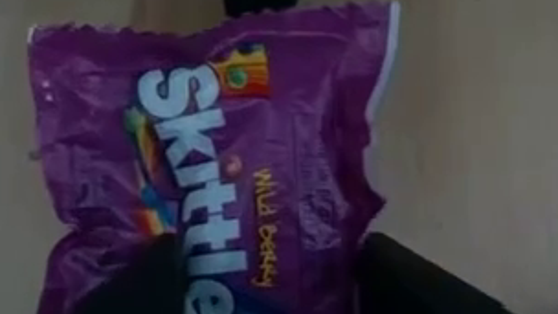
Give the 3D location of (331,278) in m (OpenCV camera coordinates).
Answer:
(0.008, 0.020, 0.101)

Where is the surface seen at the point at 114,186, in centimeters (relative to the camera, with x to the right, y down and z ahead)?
(-2.9, 0.5, 10.1)

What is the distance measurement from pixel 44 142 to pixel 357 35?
0.06 meters

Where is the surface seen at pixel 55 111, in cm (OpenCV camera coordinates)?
(-4.0, -0.8, 10.2)

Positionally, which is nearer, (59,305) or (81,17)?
(59,305)

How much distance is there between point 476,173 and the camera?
127 mm

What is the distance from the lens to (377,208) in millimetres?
103

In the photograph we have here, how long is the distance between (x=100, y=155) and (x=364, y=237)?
48mm

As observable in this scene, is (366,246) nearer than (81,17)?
Yes

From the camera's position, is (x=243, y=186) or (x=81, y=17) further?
(x=81, y=17)

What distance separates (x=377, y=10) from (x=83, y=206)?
0.201ft

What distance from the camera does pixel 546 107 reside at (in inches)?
5.32

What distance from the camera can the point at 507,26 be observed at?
0.14m

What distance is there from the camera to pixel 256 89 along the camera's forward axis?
102mm

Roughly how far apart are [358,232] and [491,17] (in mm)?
70

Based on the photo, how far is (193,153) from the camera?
10.0 cm

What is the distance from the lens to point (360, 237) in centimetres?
10.4

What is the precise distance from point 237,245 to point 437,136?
5.3 centimetres

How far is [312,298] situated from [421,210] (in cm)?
3.4

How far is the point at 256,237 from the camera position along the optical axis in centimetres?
9.9

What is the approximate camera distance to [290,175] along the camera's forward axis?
10.1 centimetres
